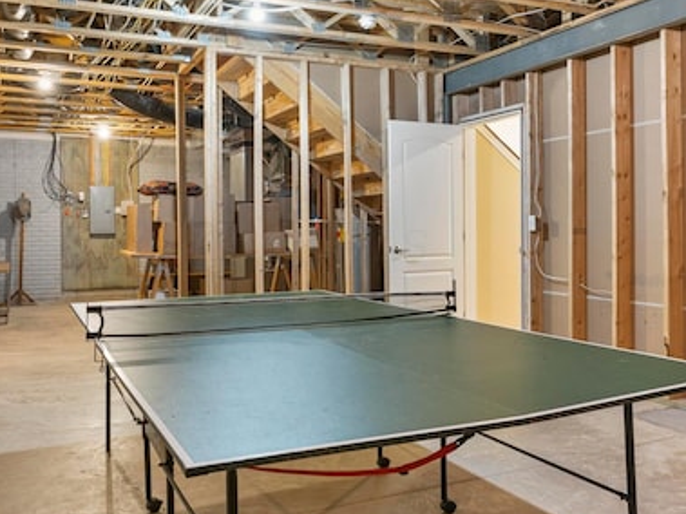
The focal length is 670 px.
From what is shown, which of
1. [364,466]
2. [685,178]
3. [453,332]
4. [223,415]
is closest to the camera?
[223,415]

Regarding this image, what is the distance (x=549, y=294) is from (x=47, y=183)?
8.22m

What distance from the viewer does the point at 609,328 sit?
5165 millimetres

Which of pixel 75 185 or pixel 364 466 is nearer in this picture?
pixel 364 466

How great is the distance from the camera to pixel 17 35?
18.0ft

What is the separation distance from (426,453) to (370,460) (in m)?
0.33

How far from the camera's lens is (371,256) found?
7992mm

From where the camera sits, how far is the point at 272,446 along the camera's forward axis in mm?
1372

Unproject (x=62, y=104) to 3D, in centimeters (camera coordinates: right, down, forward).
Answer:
(-359, -196, 834)

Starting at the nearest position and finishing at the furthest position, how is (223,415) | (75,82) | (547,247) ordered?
(223,415), (547,247), (75,82)

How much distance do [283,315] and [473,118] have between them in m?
3.73

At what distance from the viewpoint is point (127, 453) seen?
3.54 metres

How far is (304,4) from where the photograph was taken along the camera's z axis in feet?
15.3

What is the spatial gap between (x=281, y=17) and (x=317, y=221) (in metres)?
2.81

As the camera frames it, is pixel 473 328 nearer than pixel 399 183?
Yes

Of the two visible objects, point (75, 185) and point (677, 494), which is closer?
point (677, 494)

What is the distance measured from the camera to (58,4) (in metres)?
4.40

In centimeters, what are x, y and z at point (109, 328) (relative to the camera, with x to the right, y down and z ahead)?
(-102, 31, 286)

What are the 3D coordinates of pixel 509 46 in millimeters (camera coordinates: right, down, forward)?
(1419, -1809, 5760)

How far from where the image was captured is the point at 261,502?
2.92m

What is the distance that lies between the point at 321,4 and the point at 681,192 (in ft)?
9.10

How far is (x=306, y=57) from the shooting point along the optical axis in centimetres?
596

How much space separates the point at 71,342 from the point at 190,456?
6.10 meters
